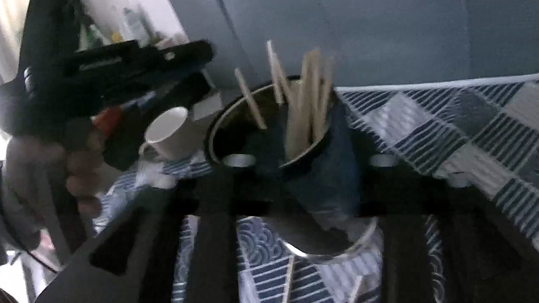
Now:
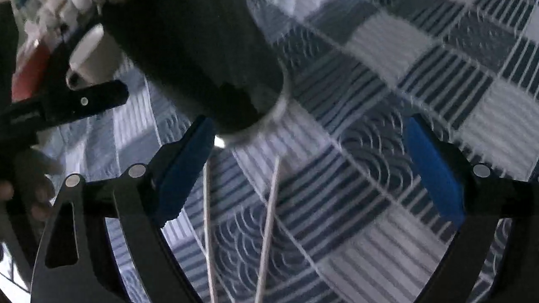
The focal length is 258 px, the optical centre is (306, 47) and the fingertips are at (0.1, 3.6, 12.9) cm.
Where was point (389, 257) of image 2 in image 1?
out of view
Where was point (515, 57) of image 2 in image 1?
out of view
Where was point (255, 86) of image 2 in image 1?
[350, 224]
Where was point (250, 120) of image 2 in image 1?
[340, 247]
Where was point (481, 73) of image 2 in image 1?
out of view
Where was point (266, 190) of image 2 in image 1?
[344, 300]
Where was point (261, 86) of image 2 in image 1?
[356, 222]
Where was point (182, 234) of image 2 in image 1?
out of view
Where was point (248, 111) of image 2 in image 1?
[341, 241]
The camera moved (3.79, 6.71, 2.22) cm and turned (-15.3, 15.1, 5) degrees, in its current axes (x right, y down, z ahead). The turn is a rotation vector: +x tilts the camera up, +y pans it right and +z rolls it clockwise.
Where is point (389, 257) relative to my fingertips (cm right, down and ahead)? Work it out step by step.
Match in image 1: out of view, so can't triangulate
Depth ≈ 12.5 cm
Right of the camera ≈ 5.7 cm
Down from the camera ≈ 14.3 cm
Offset = (right, down, depth) - fingertips = (5.7, 14.3, 12.5) - (0.1, 3.6, 12.9) = (5.6, 10.7, -0.4) cm
If I closed now, would that point be between the fingertips? no
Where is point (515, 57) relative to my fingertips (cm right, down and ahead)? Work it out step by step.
Match in image 1: out of view, so can't triangulate
Depth ≈ 19.8 cm
Right of the camera ≈ 21.3 cm
Down from the camera ≈ 1.0 cm
Offset = (right, down, depth) - fingertips = (21.3, 1.0, 19.8) - (0.1, 3.6, 12.9) = (21.2, -2.6, 6.9) cm
If I closed now, would that point be between the fingertips? no
